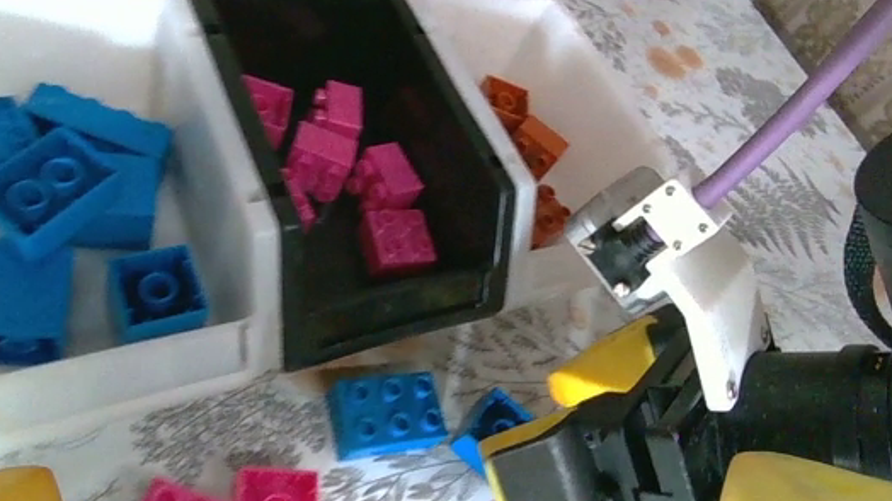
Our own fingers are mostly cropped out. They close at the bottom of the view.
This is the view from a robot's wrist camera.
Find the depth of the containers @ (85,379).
Roughly 234 mm from the viewpoint.
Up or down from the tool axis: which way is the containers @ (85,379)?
You'd move down.
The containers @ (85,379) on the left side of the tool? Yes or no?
Yes
